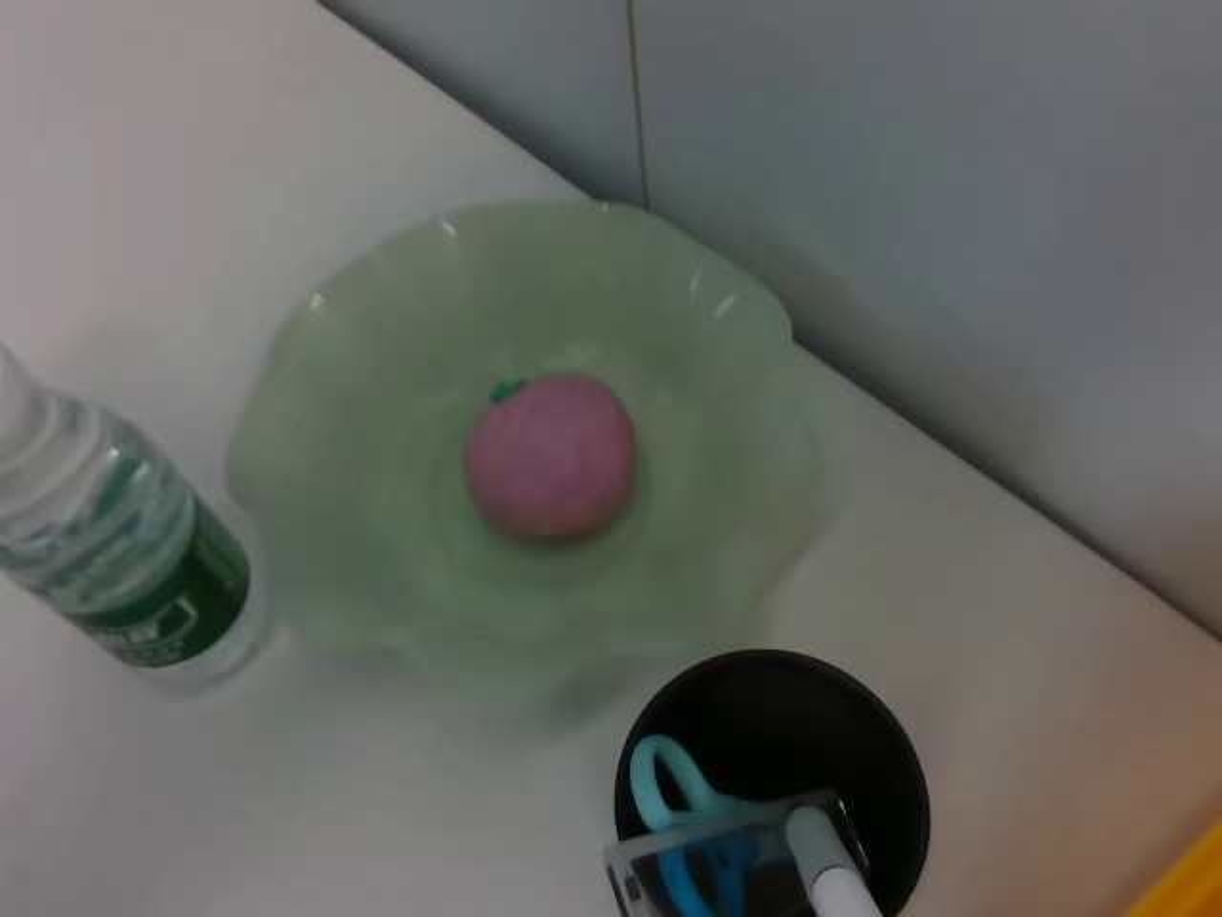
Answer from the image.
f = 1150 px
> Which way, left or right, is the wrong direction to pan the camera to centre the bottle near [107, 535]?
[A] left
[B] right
[B]
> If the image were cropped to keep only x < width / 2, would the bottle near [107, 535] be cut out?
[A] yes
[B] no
[B]
